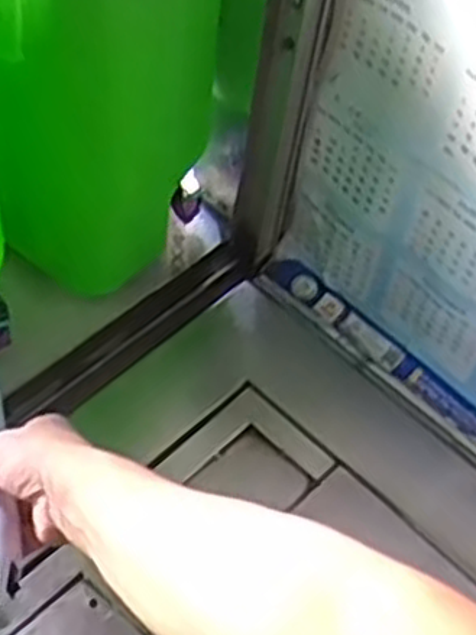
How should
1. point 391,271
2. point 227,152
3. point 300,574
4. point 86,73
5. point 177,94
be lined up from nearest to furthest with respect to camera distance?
point 300,574
point 86,73
point 177,94
point 391,271
point 227,152

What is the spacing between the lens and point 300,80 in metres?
0.736

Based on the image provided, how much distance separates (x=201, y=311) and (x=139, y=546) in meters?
0.430

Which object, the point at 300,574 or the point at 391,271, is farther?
the point at 391,271

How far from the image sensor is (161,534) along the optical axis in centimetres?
47.3

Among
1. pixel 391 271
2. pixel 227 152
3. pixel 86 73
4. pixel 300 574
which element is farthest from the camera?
pixel 227 152

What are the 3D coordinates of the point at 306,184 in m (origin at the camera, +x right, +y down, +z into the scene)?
(0.060, -0.118, 0.843)

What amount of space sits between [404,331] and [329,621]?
0.495 m

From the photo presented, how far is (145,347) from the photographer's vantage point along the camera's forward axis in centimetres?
86.0

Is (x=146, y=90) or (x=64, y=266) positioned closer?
(x=146, y=90)

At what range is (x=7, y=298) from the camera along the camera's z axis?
847mm

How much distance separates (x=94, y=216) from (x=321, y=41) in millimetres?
228

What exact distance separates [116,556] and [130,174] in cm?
35.4

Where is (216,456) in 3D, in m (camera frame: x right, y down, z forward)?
(-0.018, 0.114, 0.793)

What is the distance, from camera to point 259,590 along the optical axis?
415 millimetres

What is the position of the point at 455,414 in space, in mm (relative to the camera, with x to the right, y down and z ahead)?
(186, 83, 833)

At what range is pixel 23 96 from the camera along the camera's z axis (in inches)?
26.45

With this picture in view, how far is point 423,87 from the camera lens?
0.673 m

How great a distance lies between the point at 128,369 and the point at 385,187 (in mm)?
275

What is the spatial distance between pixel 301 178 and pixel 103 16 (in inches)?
10.64

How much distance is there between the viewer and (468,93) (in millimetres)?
641

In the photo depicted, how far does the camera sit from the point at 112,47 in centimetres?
65.1
